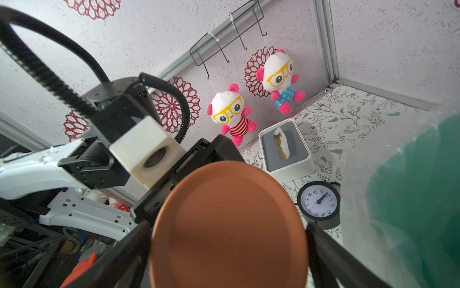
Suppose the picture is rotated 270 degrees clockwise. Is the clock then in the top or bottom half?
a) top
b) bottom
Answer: a
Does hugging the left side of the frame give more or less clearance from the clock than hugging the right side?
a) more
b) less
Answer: a
